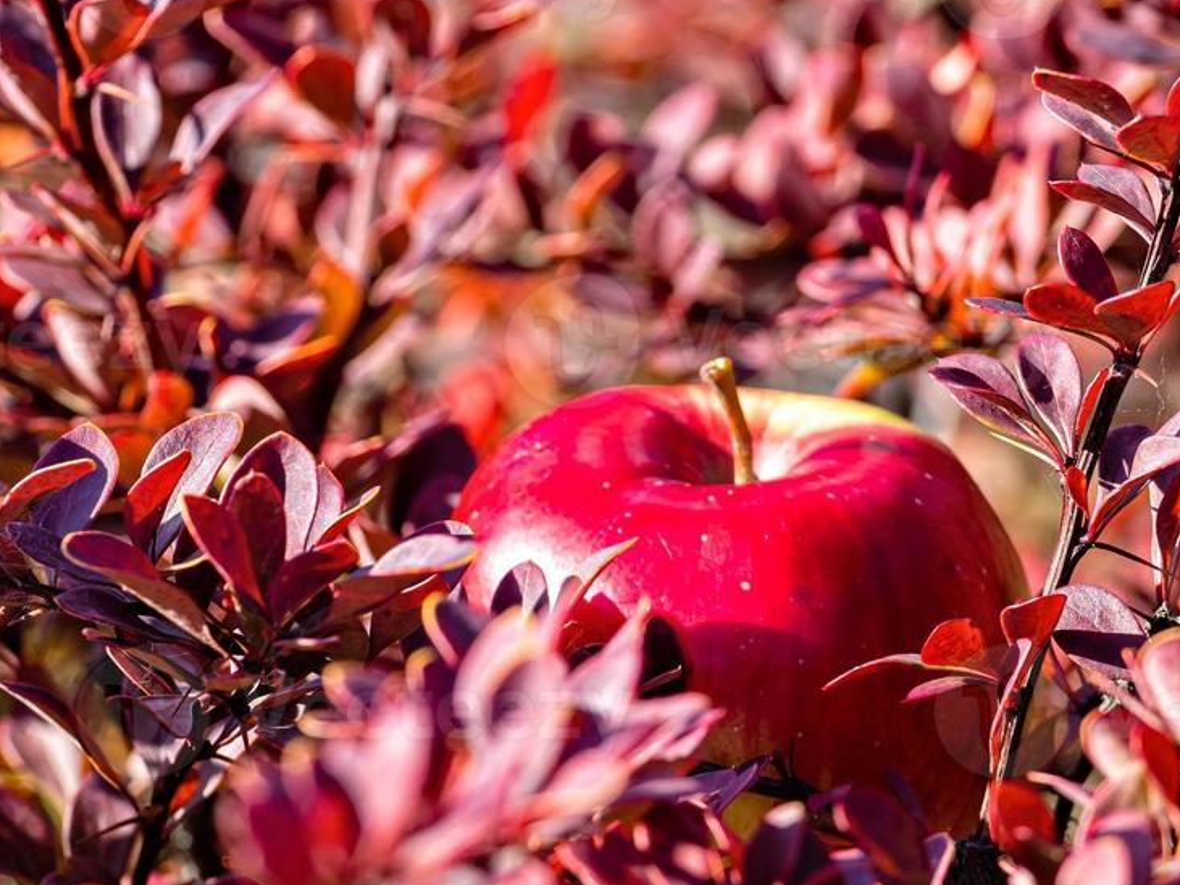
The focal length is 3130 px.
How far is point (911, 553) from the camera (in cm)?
48.2
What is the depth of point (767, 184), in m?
0.64
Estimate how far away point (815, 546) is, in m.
0.48
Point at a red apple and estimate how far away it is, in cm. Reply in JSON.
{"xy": [769, 566], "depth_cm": 47.1}
